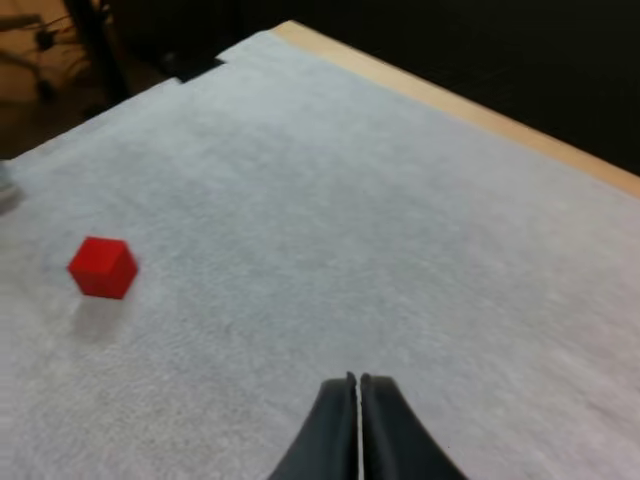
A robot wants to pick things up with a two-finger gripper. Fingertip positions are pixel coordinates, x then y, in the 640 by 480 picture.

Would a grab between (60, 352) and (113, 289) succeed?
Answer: No

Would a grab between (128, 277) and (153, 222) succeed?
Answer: No

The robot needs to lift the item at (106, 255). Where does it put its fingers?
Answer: [[88, 310], [130, 244]]

